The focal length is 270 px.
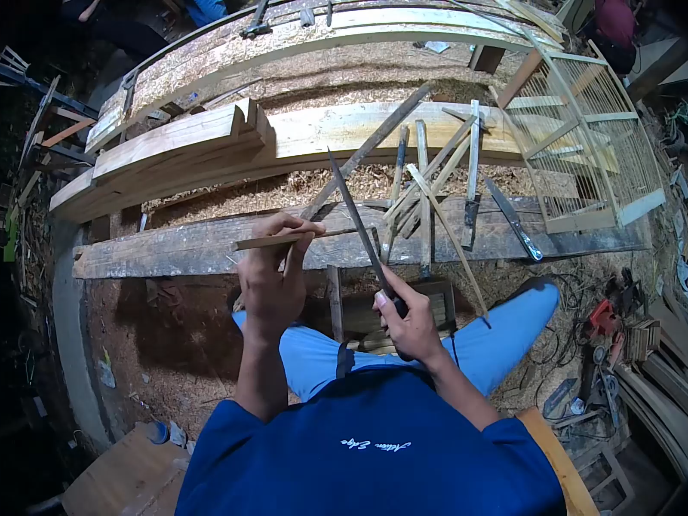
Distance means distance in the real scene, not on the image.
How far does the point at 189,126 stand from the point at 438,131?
49.8 cm

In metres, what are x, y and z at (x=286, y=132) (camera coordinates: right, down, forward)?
(-0.123, -0.266, 0.506)

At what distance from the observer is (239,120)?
41.9 centimetres

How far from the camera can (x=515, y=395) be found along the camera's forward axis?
83.5cm

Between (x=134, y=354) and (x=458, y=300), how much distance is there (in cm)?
190.9

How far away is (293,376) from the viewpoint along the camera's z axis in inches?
21.67

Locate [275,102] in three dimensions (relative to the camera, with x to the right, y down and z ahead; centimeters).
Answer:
(-23.9, -54.0, 78.5)

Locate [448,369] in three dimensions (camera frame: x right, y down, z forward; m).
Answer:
(0.149, 0.158, 0.331)

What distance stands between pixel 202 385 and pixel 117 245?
845mm

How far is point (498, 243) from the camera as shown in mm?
445

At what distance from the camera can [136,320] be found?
1.22 m

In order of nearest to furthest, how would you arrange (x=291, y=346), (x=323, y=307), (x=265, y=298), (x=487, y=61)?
(x=265, y=298), (x=291, y=346), (x=323, y=307), (x=487, y=61)

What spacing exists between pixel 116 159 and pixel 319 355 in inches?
28.85

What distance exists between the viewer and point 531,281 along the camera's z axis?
531 millimetres

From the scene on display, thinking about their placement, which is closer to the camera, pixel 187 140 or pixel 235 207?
pixel 187 140

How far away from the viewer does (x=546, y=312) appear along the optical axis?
0.46m

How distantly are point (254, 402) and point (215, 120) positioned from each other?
1.567 ft

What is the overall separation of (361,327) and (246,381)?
39.8cm

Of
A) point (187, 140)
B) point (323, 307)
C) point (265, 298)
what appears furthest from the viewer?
point (323, 307)

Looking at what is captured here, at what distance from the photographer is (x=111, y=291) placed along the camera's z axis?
1313 millimetres

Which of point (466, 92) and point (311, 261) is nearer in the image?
point (311, 261)

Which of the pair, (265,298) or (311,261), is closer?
(265,298)

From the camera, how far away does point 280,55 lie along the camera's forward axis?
592 millimetres
